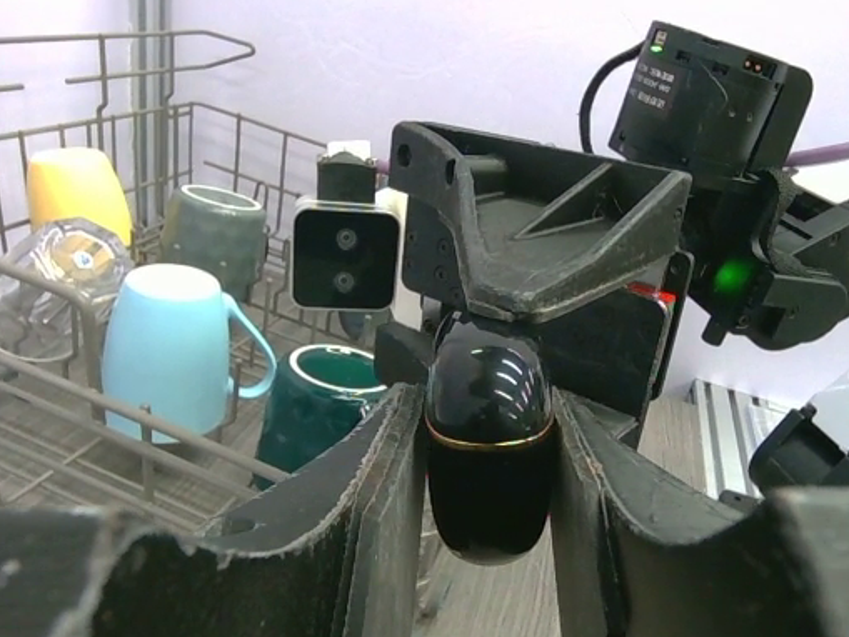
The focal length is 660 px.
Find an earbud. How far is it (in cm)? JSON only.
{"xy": [489, 411], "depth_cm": 11.3}
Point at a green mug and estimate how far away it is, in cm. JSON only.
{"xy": [326, 386], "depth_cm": 39.5}
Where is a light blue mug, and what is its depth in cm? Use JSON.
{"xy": [167, 359], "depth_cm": 42.3}
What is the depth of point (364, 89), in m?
0.740
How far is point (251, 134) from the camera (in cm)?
78.0
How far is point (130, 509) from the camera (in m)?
0.441
